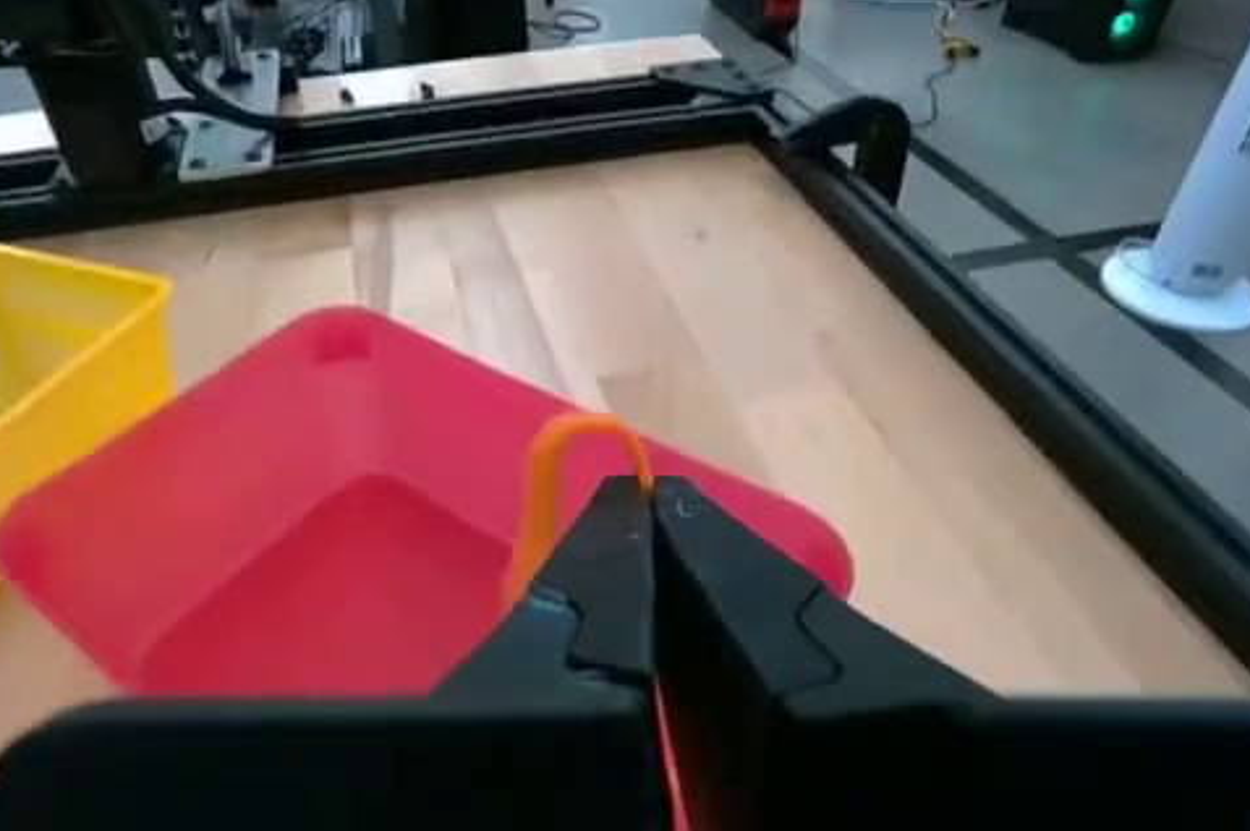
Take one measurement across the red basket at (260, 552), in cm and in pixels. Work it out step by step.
Physical size ≈ 14.8 cm
Edge pixels: (105, 673), (536, 390)
Apparent size = sqrt((536 - 105)^2 + (673 - 390)^2) = 516 px
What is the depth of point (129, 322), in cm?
29.6
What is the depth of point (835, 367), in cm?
34.9
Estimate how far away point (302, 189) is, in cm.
47.6
